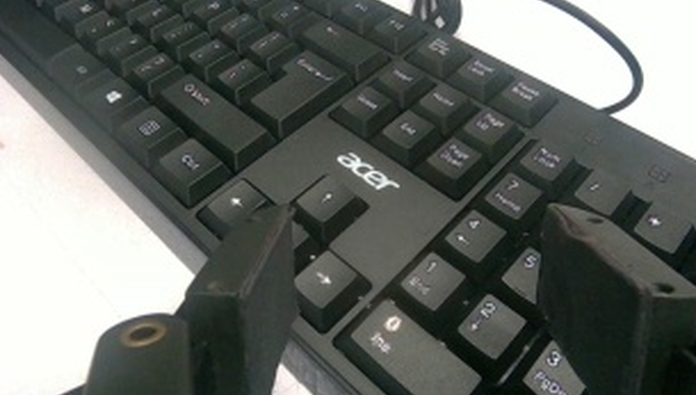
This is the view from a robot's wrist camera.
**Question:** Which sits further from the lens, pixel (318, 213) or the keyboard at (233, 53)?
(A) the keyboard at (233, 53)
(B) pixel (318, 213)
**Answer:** (A) the keyboard at (233, 53)

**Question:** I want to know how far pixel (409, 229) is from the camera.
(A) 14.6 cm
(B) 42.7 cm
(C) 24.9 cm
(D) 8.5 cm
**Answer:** (A) 14.6 cm

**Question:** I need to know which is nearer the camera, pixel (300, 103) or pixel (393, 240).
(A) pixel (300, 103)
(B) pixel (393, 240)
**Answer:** (B) pixel (393, 240)

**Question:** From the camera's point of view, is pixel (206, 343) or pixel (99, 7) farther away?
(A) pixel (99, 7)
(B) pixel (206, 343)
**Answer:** (A) pixel (99, 7)

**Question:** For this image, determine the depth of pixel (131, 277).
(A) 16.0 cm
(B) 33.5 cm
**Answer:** (A) 16.0 cm

